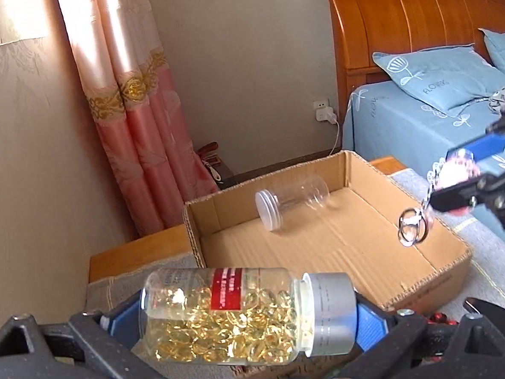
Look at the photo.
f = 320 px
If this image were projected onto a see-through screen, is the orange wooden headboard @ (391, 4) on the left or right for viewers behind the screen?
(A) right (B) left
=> B
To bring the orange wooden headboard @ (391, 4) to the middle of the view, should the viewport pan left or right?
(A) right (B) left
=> A
